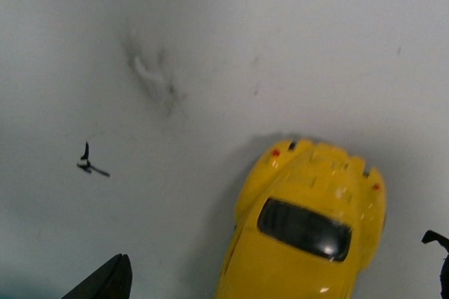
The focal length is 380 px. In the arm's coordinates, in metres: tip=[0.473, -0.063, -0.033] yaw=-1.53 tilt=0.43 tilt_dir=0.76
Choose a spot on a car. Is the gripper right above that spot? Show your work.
Car: pixel (311, 207)
Where the gripper would land: (278, 254)
Offset right in the image ≈ 0.008 m
Offset up in the image ≈ 0.013 m
Image right, in the arm's axes = (cos(yaw), sin(yaw)) = (cos(-1.53), sin(-1.53)) = (0.041, -0.999)
Image up, in the arm's axes = (-sin(yaw), cos(yaw)) = (0.999, 0.041)
Move = offset right * image right + offset up * image up = 0.008 * (0.041, -0.999) + 0.013 * (0.999, 0.041) = (0.013, -0.007) m
Goal = tip + move = (0.473, -0.063) + (0.013, -0.007) = (0.486, -0.070) m
Length of the move = sqrt(0.013^2 + (-0.007)^2) = 0.015 m
Lined up (within 0.02 m)? 0.015 < 0.02, so yes
